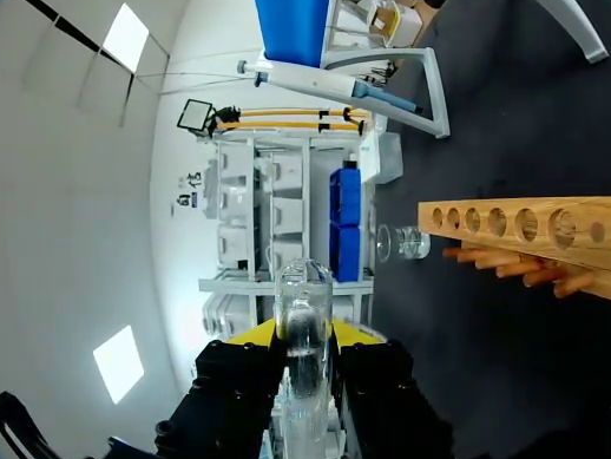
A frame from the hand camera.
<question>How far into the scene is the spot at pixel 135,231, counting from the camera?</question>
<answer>2.09 m</answer>
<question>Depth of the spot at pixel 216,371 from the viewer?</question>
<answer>0.08 m</answer>
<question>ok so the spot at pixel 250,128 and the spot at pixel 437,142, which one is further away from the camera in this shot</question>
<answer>the spot at pixel 250,128</answer>
